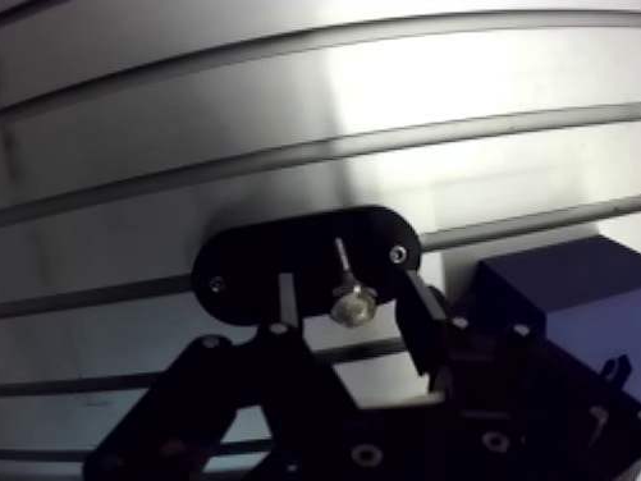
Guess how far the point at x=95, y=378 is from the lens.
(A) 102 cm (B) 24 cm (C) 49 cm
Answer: B
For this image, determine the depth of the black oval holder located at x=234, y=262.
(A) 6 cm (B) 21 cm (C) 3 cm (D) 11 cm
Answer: B
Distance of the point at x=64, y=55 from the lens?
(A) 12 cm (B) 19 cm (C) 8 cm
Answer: B
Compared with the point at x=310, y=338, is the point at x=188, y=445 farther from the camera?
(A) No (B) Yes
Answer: A
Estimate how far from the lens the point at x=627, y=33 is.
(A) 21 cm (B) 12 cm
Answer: A
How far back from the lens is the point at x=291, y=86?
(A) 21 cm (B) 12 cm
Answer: A
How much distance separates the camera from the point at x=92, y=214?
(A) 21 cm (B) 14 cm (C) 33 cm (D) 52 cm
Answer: A
